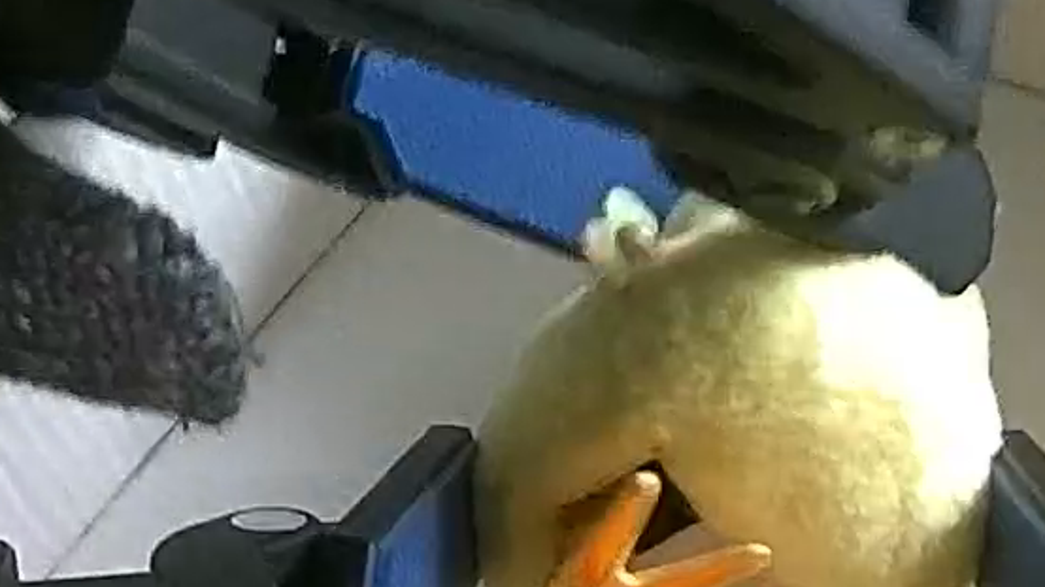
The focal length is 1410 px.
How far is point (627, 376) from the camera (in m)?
0.119
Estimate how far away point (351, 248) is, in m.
0.241
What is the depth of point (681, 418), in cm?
11.6
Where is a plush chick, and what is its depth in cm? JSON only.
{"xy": [751, 384], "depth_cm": 11.6}
